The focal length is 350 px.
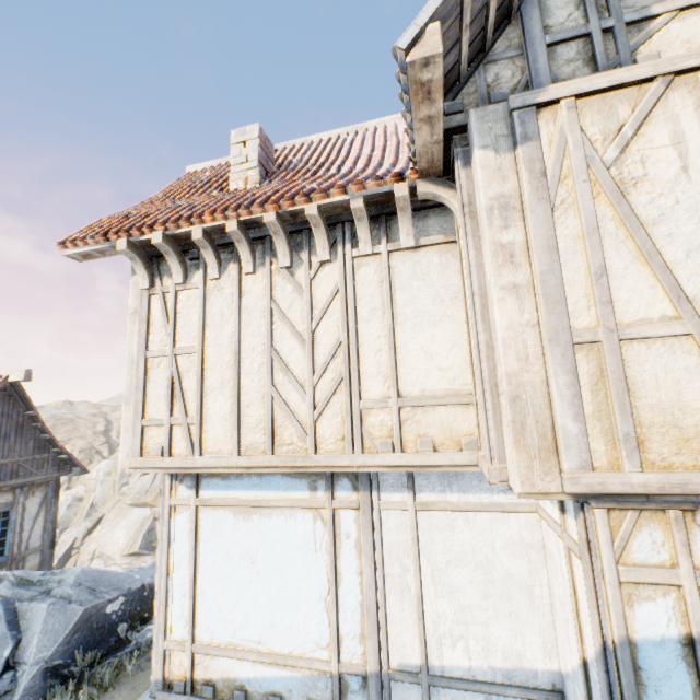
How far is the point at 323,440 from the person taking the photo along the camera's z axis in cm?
397

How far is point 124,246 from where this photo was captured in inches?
179

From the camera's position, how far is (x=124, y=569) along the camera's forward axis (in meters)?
27.2

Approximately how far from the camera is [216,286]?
4.66m

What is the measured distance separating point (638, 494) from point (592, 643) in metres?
1.39

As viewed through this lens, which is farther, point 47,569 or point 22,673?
point 47,569

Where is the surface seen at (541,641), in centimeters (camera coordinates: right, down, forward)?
(201, 304, 366)

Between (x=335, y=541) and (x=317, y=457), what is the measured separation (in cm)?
126

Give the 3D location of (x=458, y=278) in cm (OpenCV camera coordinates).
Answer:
(120, -79, 387)

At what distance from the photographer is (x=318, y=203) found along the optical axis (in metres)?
4.01

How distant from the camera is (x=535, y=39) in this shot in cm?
303

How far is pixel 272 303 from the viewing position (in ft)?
14.3

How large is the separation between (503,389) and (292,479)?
313 cm

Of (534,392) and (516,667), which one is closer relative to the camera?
(534,392)

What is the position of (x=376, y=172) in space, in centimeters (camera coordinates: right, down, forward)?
(35, -229, 451)

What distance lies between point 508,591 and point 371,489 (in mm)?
1785

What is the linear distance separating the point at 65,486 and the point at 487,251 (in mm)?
48103

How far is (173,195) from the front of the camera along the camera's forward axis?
612cm

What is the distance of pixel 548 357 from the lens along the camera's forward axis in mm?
2428

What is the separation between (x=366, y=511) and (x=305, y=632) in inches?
65.1

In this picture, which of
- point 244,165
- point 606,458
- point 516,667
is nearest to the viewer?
point 606,458

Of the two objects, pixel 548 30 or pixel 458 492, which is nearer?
pixel 548 30

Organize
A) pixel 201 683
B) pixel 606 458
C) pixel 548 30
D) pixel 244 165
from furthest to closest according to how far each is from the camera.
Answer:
pixel 244 165 > pixel 201 683 > pixel 548 30 > pixel 606 458
